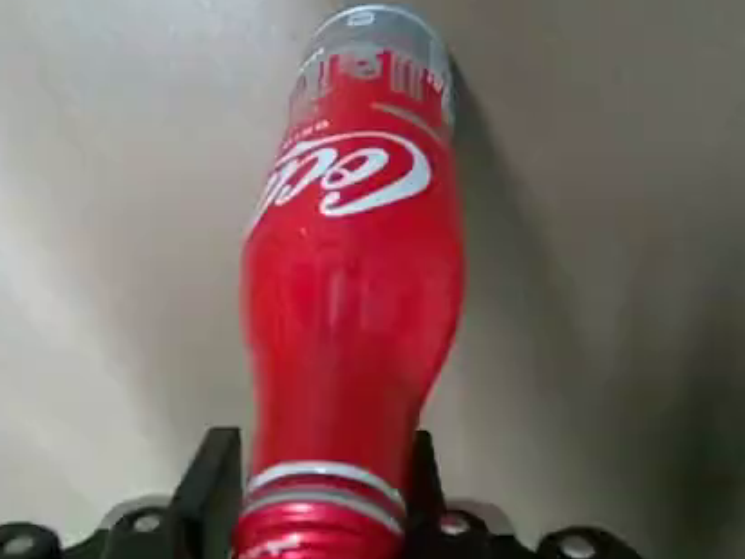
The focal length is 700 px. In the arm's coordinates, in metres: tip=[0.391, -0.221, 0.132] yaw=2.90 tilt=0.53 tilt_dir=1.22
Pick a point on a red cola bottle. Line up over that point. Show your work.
Red cola bottle: pixel (351, 337)
Going straight down, the gripper lands at: (364, 150)
Error right in the image ≈ 0.007 m
Error up in the image ≈ 0.041 m (measured in the arm's xy plane; from this camera angle, the point appears below the landing spot)
Image right, in the arm's axes = (cos(yaw), sin(yaw)) = (cos(2.90), sin(2.90)) = (-0.971, 0.239)
Image up, in the arm's axes = (-sin(yaw), cos(yaw)) = (-0.239, -0.971)
Move = error right × image right + error up × image up = 0.007 × (-0.971, 0.239) + 0.041 × (-0.239, -0.971) = (-0.017, -0.038) m
New position = tip + move = (0.391, -0.221) + (-0.017, -0.038) = (0.374, -0.259) m
Length of the move = √((-0.017)² + (-0.038)²) = 0.042 m
Lined up before moving (within 0.02 m)? 0.042 ≥ 0.02, so no
